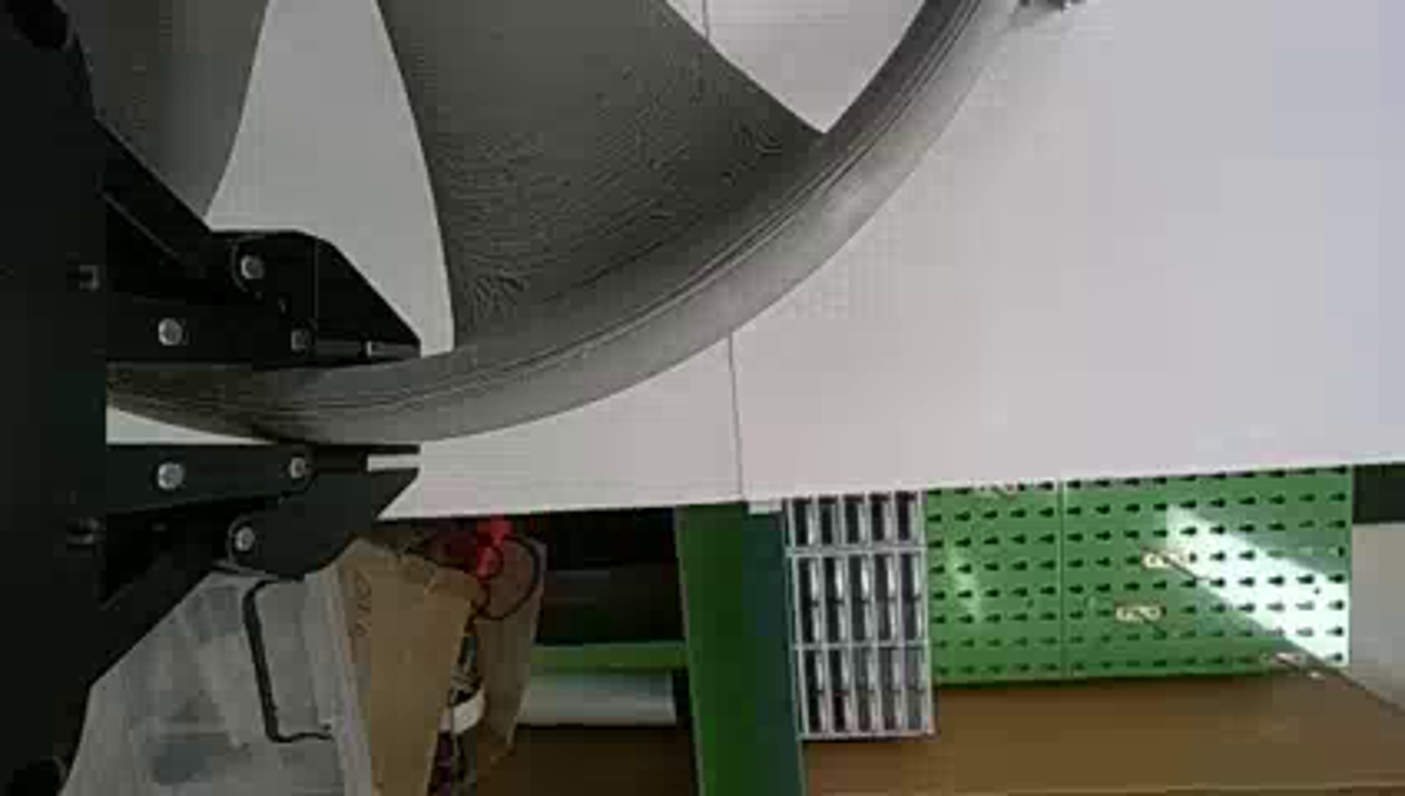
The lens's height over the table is 442 millimetres.
